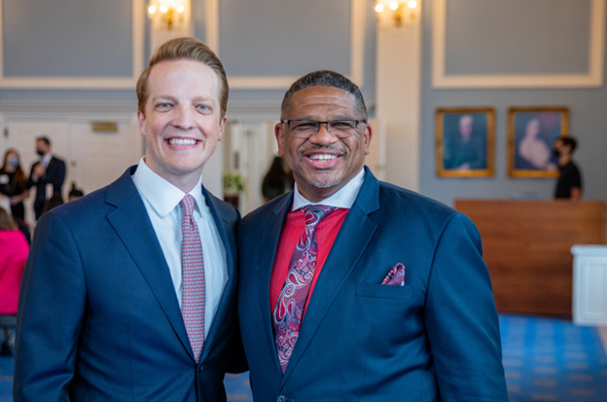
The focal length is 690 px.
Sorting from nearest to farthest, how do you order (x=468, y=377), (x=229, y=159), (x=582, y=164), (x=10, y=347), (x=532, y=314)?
(x=468, y=377), (x=10, y=347), (x=532, y=314), (x=582, y=164), (x=229, y=159)

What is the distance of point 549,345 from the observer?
21.9 feet

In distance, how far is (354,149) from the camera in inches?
71.1

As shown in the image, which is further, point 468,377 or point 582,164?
point 582,164

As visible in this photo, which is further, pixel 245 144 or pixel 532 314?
pixel 245 144

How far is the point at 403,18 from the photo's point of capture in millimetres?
10198

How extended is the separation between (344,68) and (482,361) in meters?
9.30

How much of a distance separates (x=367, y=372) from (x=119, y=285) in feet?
2.04

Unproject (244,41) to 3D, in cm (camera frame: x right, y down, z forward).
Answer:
(-91, -246, 1085)

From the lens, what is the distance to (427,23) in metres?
10.3

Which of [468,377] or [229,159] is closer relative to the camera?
[468,377]

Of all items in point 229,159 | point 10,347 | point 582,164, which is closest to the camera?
point 10,347

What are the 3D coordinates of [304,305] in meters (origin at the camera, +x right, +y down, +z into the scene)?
(0.00, 0.26, 1.72)

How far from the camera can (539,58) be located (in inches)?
394

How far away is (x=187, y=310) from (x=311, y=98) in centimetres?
63

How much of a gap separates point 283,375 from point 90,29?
10609 mm

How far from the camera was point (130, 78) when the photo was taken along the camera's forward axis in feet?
36.6

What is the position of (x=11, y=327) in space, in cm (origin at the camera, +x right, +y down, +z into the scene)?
(-252, 109, 601)

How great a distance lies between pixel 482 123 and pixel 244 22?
394cm

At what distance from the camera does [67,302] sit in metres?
1.61

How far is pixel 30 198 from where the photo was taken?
11311mm

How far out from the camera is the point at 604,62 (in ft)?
32.1

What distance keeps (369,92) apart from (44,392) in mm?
9267
